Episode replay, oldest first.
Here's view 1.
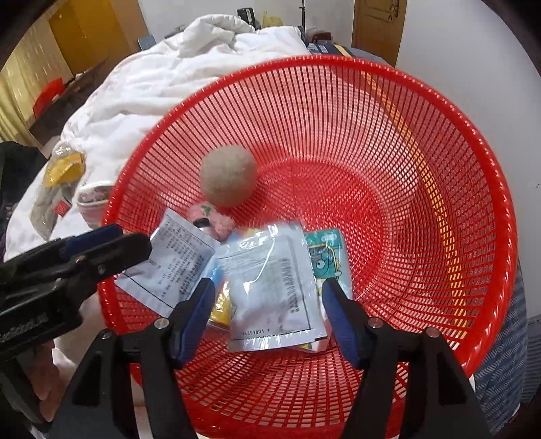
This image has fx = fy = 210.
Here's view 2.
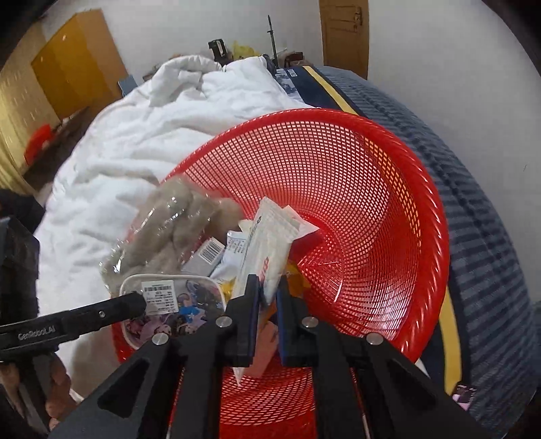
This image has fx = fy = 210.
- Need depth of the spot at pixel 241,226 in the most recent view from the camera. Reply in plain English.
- 26.7 centimetres from the camera.
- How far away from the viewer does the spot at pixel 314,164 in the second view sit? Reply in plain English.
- The camera is 22.4 centimetres from the spot at pixel 314,164 in the second view.
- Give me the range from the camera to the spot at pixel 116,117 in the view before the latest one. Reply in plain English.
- It's 28.2 centimetres away.
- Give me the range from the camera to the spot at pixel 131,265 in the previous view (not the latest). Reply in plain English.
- I'd say 10.0 centimetres.
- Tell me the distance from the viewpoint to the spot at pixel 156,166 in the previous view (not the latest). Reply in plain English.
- Close to 20.5 centimetres.
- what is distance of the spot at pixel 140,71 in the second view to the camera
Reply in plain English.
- Roughly 154.5 centimetres.
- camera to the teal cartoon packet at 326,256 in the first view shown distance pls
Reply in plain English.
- I'd estimate 16.8 centimetres.
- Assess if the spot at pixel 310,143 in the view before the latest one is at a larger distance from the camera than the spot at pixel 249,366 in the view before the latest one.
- Yes.
